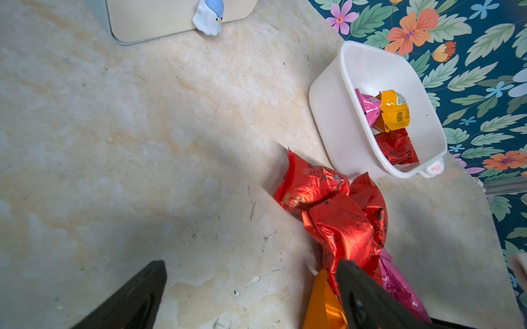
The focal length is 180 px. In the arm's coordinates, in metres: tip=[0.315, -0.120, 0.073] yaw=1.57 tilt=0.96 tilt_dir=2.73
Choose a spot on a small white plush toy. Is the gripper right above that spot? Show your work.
Small white plush toy: pixel (207, 17)
Going straight down, the gripper lands at: (217, 260)
Offset right in the image: about -0.036 m
Offset up in the image: about 0.194 m
Image right, in the arm's axes = (cos(yaw), sin(yaw)) = (cos(1.57), sin(1.57)) = (0.001, 1.000)
Image up, in the arm's axes = (-sin(yaw), cos(yaw)) = (-1.000, 0.001)
Move = offset right * image right + offset up * image up = -0.036 * (0.001, 1.000) + 0.194 * (-1.000, 0.001) = (-0.194, -0.036) m
Target = tip + move = (0.315, -0.120) + (-0.194, -0.036) = (0.121, -0.156) m
Length of the move = sqrt((-0.194)^2 + (-0.036)^2) = 0.197 m
Lined up (within 0.02 m)? 0.197 >= 0.02, so no
